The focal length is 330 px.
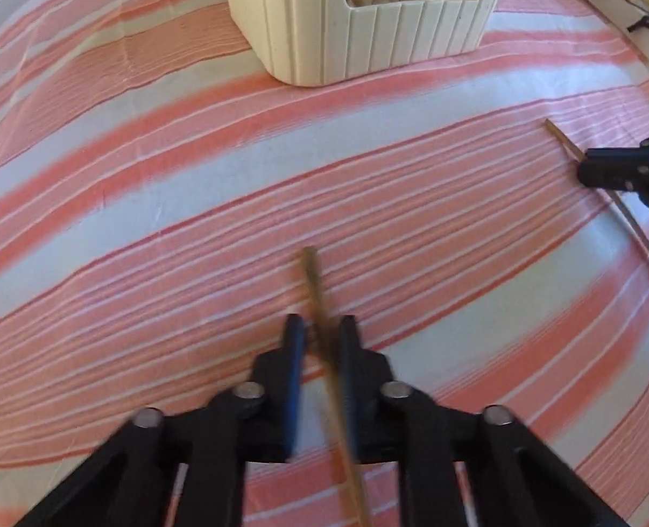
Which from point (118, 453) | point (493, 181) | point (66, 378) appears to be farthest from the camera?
point (493, 181)

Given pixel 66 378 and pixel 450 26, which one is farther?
pixel 450 26

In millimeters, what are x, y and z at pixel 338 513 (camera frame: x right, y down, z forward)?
(6, 99, 104)

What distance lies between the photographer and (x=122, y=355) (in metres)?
0.119

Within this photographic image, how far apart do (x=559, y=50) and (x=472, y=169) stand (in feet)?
0.666

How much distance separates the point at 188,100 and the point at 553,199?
0.208 metres

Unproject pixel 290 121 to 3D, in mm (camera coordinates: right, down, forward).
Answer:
(-17, -70, 154)

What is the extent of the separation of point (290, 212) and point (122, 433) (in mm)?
106

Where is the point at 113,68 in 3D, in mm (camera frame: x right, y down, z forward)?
(-148, -134, 168)

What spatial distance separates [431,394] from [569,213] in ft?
0.401

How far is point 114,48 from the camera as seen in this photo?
17.6cm

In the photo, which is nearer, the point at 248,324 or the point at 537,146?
the point at 248,324

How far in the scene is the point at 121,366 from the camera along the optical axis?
0.387 ft

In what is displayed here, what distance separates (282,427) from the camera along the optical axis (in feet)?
0.243

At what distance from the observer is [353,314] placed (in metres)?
0.128

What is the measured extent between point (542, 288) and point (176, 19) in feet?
0.979

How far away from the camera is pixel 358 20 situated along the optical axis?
0.128 m

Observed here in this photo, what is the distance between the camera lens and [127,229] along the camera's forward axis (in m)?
0.135

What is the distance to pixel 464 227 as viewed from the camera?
140 mm

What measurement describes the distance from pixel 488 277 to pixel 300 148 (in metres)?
0.104

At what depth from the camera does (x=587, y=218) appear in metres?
0.144

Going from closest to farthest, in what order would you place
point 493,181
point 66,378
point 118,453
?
point 118,453, point 66,378, point 493,181
